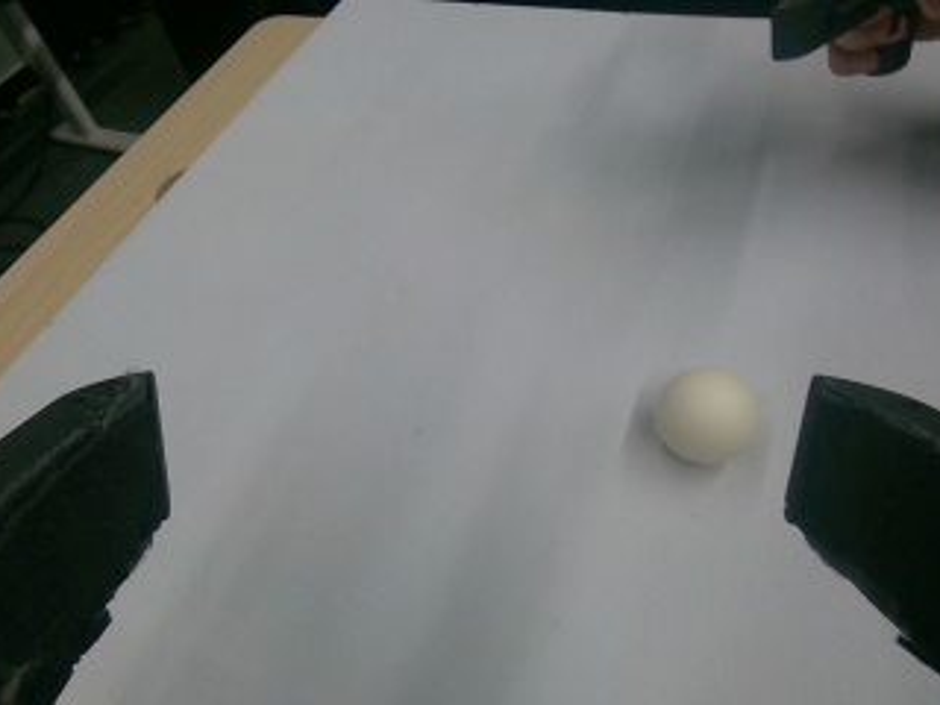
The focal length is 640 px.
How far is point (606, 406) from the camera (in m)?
0.303
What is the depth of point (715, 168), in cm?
38.6
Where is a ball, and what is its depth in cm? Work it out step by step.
Location: (709, 415)
Edges: (658, 444), (749, 389)
Size in the image = sqrt((749 - 658)^2 + (444 - 389)^2) = 106 px
Actual size: about 4.2 cm
Depth = focal length * actual size / size in the image = 640 * 4.2 / 106 = 25.4 cm
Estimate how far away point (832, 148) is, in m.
0.379
